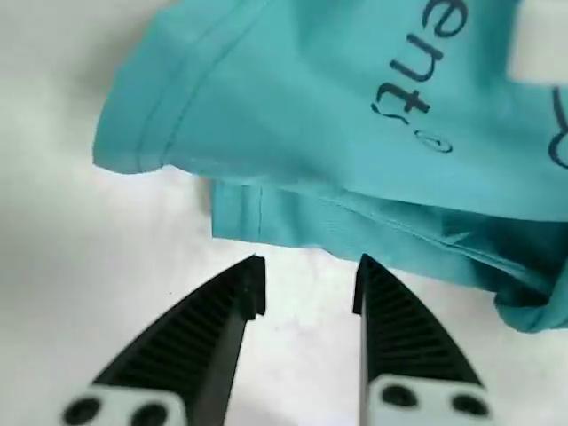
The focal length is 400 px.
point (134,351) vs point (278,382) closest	Point (134,351)
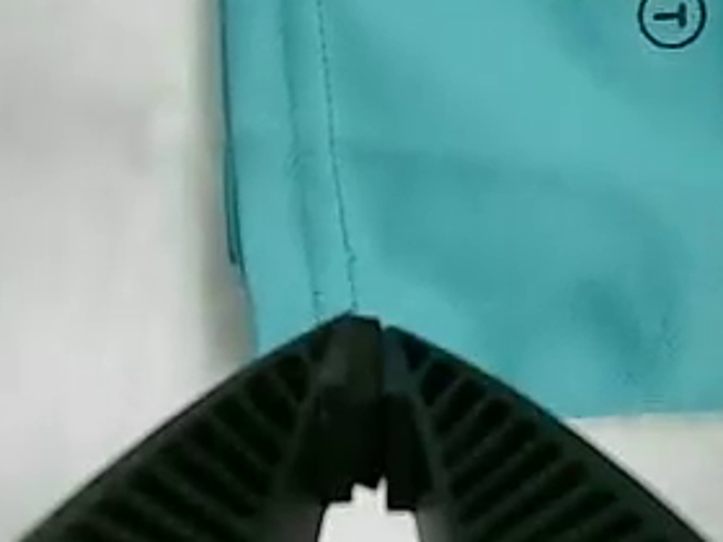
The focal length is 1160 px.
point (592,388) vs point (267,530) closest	Point (267,530)
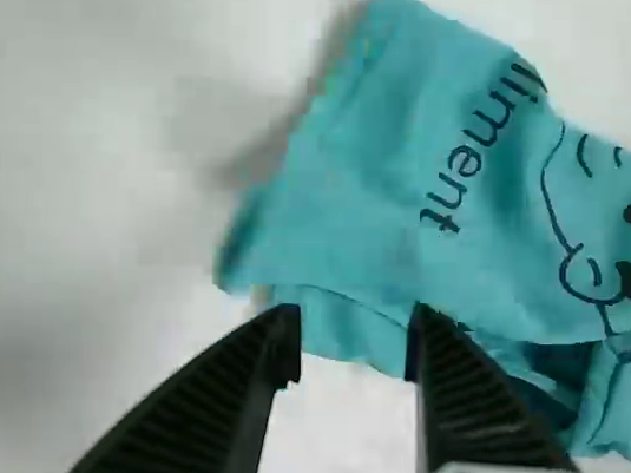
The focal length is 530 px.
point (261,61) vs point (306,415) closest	Point (261,61)
